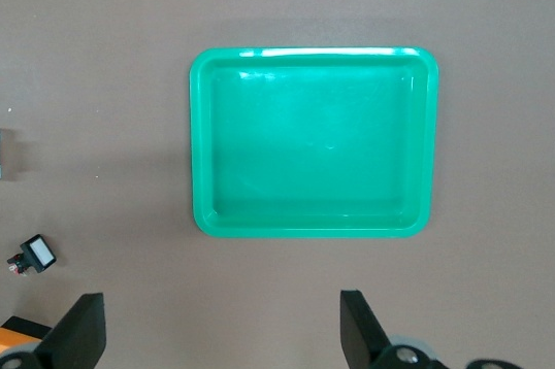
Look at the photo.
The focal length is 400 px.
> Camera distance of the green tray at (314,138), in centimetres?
Roughly 56.8 cm.
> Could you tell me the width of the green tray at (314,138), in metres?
Around 0.331 m across.
